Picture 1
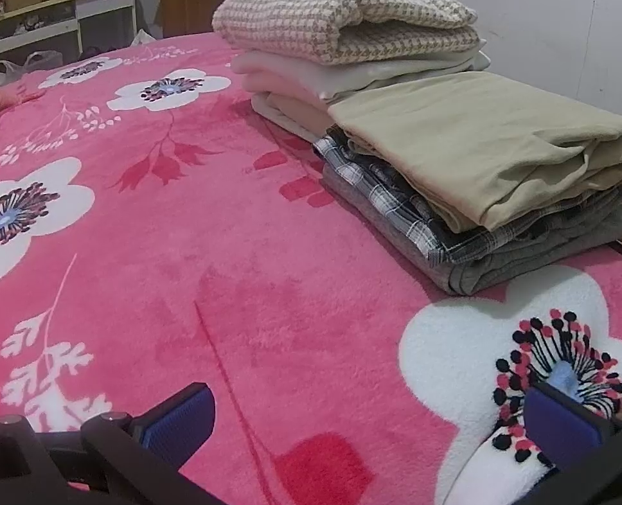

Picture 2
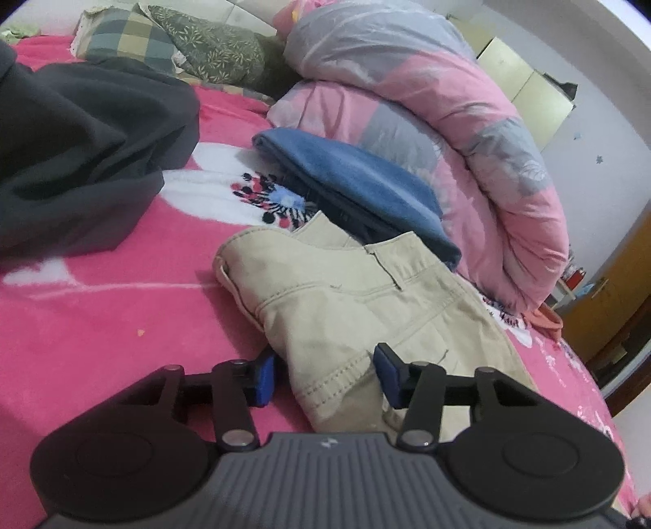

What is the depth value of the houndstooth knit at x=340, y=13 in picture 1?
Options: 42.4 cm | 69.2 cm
42.4 cm
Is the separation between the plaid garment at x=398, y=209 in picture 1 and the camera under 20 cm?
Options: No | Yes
No
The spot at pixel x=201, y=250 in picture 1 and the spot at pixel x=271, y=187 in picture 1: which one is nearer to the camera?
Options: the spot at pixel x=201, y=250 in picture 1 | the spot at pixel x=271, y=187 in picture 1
the spot at pixel x=201, y=250 in picture 1
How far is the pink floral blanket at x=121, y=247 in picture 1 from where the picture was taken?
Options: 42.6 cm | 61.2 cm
42.6 cm
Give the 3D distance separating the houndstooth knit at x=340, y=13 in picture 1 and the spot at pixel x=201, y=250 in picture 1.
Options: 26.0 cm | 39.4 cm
26.0 cm
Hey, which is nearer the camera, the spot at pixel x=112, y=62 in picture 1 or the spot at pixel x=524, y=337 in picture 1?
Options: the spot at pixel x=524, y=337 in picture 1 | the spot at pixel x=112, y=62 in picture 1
the spot at pixel x=524, y=337 in picture 1
